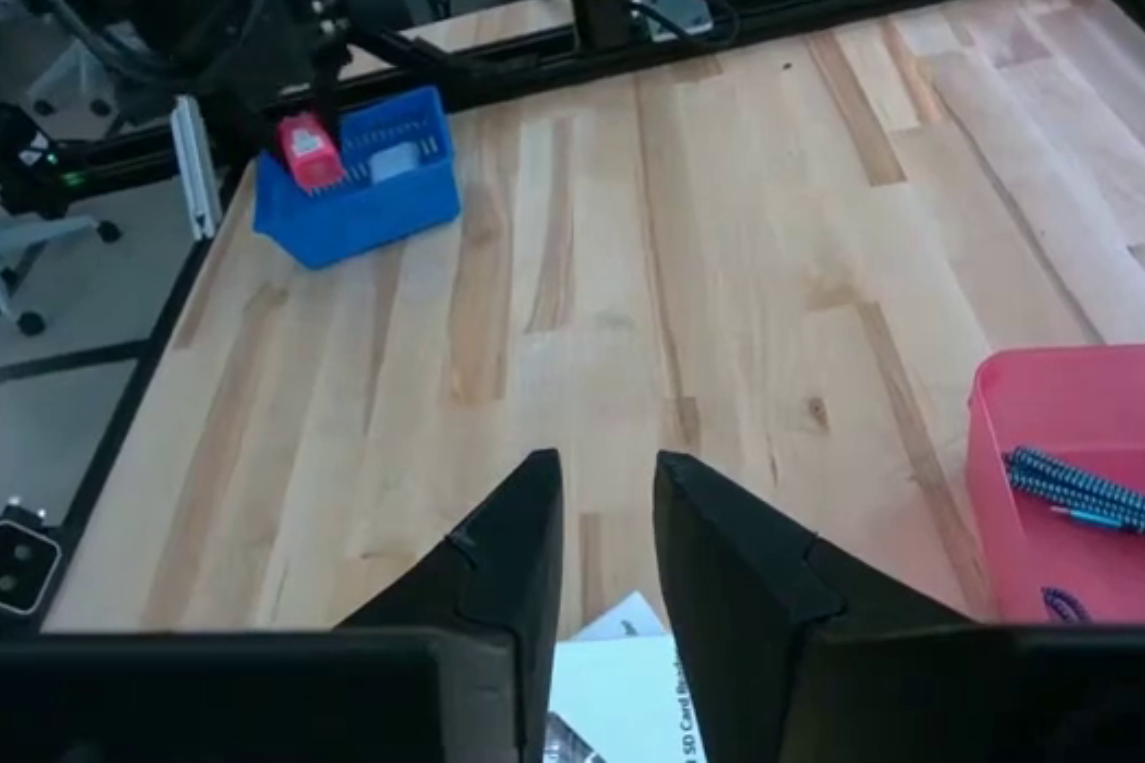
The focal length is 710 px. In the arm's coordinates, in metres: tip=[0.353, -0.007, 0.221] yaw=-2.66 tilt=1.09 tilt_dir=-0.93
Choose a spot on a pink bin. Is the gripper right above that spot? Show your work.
Pink bin: at (1135, 410)
Going straight down, the gripper lands: below the picture
Offset right in the picture: about 0.188 m
Offset up in the picture: about 0.126 m
Picture right, in the arm's axes = (cos(yaw), sin(yaw)) = (cos(-2.66), sin(-2.66)) = (-0.886, -0.463)
Picture up, in the arm's axes = (-sin(yaw), cos(yaw)) = (0.463, -0.886)
Move = offset right * picture right + offset up * picture up = 0.188 * (-0.886, -0.463) + 0.126 * (0.463, -0.886) = (-0.108, -0.199) m
Goal = tip + move = (0.353, -0.007) + (-0.108, -0.199) = (0.245, -0.206) m
Distance to move = sqrt((-0.108)^2 + (-0.199)^2) = 0.226 m
Lined up (within 0.02 m)? 0.226 >= 0.02, so no
